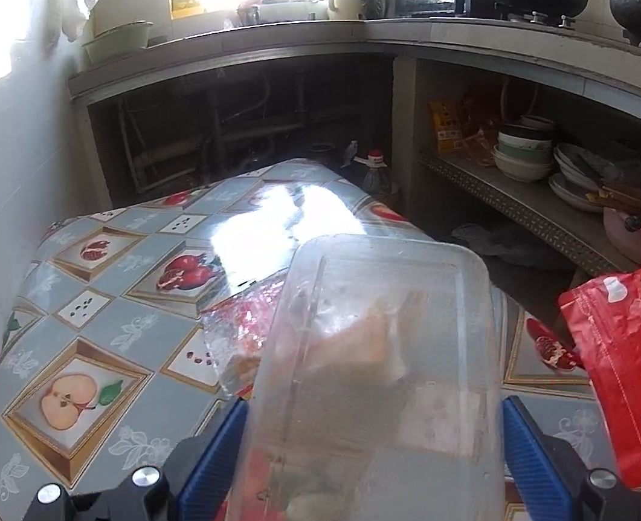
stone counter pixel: <430, 32>
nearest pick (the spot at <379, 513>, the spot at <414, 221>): spot at <379, 513>
